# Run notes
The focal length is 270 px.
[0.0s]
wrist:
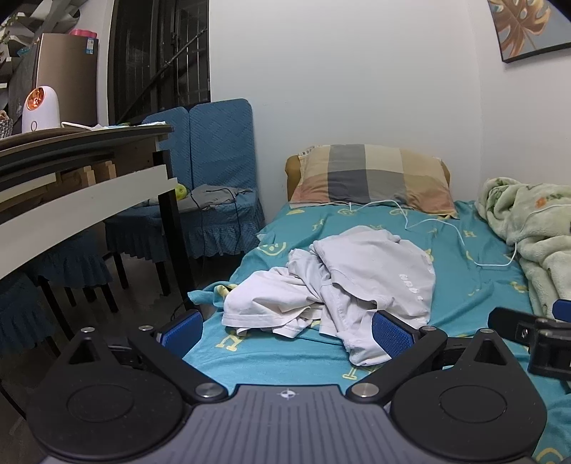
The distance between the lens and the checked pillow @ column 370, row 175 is 109.1 centimeters.
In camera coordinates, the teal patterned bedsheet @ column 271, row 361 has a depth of 34.9 centimeters.
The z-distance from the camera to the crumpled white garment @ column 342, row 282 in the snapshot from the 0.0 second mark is 40.5 centimeters.
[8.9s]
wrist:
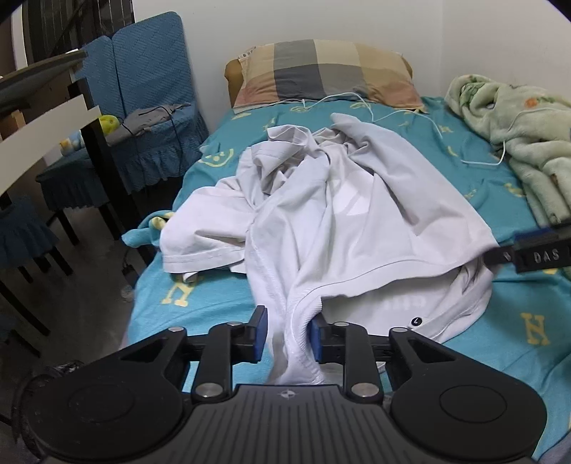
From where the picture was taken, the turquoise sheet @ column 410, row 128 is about 63.8 centimeters away.
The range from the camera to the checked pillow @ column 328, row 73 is 83.9 centimeters.
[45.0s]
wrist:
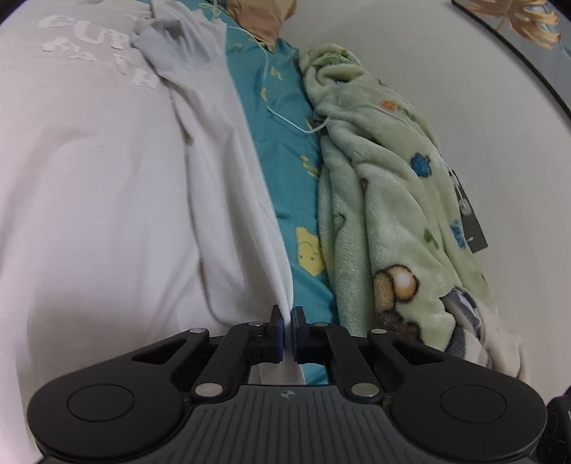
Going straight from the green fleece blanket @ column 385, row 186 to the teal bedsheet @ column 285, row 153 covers 18.4 centimeters.
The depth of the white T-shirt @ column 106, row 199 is 15.4 centimeters.
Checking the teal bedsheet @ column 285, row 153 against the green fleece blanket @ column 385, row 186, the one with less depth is the green fleece blanket.
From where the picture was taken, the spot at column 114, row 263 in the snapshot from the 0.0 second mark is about 144.7 centimeters away.
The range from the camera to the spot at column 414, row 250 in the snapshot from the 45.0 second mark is 32.6 centimeters.
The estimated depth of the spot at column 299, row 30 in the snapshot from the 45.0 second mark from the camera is 98.1 centimeters.
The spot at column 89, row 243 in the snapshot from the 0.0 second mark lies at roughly 90.5 centimeters from the camera.
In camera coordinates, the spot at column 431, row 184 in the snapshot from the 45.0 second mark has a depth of 42.1 centimeters.
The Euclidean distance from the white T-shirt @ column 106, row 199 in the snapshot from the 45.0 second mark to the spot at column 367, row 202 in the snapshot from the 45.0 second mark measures 32.9 centimeters.
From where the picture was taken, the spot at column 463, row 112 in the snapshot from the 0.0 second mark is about 111.3 centimeters away.
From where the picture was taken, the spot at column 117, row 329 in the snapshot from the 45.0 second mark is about 13.2 centimeters away.
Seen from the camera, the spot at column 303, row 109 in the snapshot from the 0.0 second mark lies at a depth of 128.6 centimeters.
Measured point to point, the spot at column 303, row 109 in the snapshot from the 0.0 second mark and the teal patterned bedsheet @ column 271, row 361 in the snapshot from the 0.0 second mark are 130.3 centimeters apart.
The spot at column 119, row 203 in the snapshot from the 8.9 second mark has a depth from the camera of 69.9 centimeters.
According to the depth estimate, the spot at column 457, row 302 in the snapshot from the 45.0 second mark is 32.8 centimeters from the camera.
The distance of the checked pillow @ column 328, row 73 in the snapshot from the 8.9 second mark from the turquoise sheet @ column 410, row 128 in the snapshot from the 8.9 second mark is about 42.6 centimeters.
